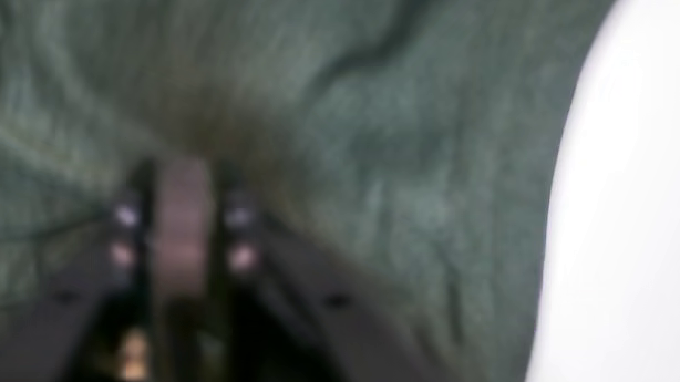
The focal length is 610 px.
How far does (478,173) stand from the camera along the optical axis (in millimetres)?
181

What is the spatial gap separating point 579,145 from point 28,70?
148 millimetres

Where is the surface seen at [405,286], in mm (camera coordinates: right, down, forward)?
(16, 25, 165)

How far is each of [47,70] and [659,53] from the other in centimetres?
16.1

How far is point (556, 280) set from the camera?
18.5 centimetres

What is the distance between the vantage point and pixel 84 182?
0.482ft

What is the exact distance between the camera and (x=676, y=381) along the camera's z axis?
0.191 meters

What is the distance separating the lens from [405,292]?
16.5 centimetres

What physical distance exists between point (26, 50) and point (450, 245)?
0.123 m

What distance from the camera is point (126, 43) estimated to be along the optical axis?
153mm

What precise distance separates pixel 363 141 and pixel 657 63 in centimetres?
8.2

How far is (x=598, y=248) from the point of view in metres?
0.187

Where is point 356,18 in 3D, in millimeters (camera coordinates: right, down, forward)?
(3, -43, 162)

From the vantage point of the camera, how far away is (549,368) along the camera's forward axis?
0.605 feet

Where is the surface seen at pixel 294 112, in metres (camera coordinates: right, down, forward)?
(-0.012, -0.020, 0.158)

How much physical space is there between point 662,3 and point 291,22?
0.324 ft

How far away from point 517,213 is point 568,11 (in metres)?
0.054

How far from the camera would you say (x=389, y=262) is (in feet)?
0.536
